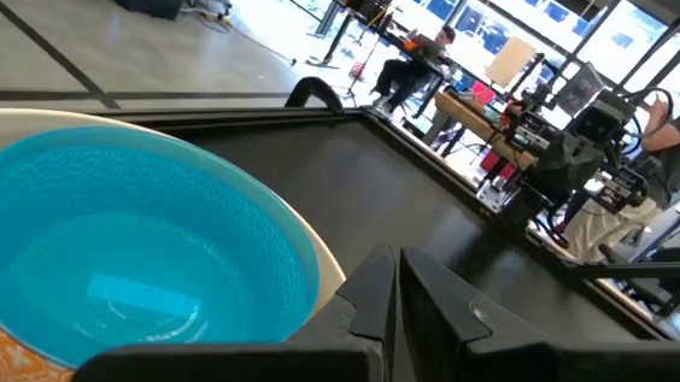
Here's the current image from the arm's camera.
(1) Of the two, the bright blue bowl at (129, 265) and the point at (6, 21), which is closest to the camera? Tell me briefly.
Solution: It looks like the bright blue bowl at (129, 265) is nearer.
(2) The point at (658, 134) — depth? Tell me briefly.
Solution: Somewhere near 195 cm.
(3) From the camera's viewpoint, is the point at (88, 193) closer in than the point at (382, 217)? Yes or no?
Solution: yes
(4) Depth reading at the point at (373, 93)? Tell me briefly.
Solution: Estimated at 362 cm.
